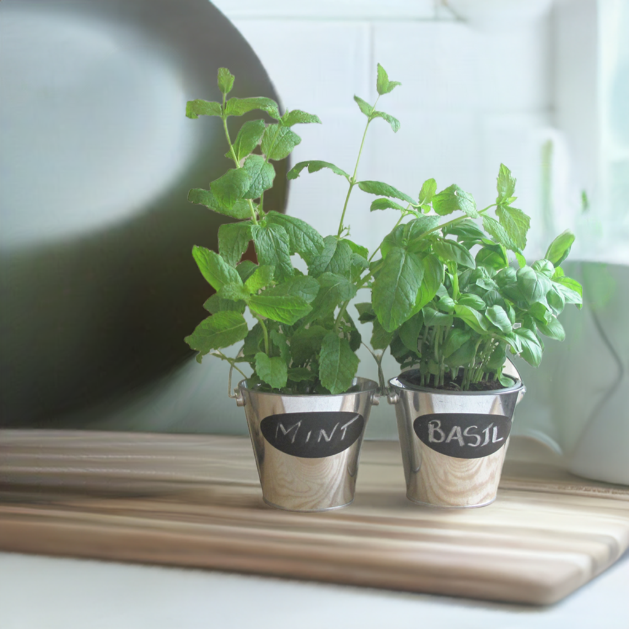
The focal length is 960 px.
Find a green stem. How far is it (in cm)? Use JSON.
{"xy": [355, 172], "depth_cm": 75.4}
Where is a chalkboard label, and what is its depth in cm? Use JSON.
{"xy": [312, 433], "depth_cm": 67.4}
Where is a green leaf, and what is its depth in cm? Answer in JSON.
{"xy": [397, 288], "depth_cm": 63.0}
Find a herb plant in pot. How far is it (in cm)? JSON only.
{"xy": [286, 312], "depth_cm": 63.8}
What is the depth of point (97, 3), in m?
0.83
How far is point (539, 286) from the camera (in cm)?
65.0
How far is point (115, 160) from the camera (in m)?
0.83
